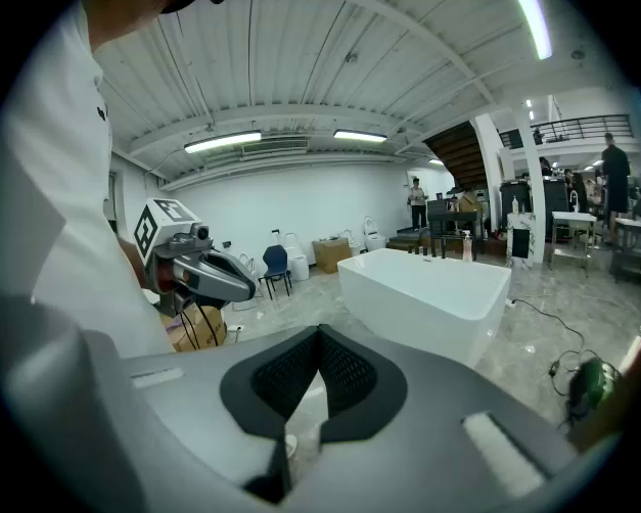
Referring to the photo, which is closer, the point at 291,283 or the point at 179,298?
the point at 179,298

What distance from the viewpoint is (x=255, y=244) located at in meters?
3.43

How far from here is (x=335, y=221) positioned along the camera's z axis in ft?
13.04

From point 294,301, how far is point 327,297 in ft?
1.67

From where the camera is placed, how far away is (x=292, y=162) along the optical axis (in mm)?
3102

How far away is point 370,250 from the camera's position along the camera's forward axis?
4.16 meters

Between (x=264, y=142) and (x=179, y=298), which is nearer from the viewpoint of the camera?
(x=179, y=298)

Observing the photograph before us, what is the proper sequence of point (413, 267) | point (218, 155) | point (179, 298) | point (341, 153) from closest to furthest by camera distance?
point (179, 298)
point (413, 267)
point (218, 155)
point (341, 153)

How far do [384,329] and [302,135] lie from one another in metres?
3.12

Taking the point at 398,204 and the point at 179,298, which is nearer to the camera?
the point at 179,298

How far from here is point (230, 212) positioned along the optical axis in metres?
3.15

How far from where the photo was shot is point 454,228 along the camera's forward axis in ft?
9.55

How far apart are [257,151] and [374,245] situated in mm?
3486

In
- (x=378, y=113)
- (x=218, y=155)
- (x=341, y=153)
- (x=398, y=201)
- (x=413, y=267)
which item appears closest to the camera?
(x=413, y=267)

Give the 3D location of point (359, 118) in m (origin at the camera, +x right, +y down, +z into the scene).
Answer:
(0.661, -2.345, 2.032)

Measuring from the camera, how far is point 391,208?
4.50 metres

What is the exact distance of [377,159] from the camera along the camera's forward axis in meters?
3.78

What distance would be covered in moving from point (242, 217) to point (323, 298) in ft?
8.47

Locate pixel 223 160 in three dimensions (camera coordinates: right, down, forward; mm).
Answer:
(-1992, -1943, 2536)

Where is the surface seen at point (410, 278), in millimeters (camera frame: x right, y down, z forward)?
(666, 166, 1047)

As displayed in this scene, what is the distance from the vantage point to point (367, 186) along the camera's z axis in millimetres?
4145

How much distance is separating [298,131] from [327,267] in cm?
278.7

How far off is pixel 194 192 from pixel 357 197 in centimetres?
412.9
